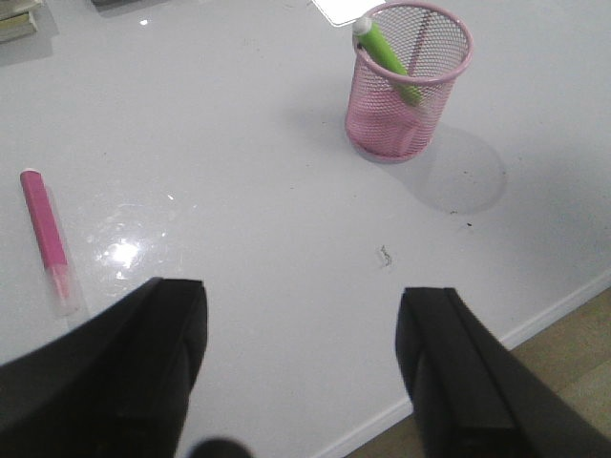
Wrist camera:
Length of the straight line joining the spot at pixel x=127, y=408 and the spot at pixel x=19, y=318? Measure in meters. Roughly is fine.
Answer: About 0.32 meters.
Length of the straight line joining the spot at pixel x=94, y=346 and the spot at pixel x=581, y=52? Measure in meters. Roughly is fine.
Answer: About 0.56 meters.
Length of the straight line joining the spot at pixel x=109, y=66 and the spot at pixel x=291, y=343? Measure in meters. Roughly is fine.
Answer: About 0.33 meters.
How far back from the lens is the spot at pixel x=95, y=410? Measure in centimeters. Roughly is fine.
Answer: I'd estimate 7 centimeters.
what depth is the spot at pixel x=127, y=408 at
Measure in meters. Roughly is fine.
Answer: The camera is 0.07 meters from the spot at pixel x=127, y=408.
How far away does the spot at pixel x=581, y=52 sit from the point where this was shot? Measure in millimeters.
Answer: Looks like 493 millimeters.
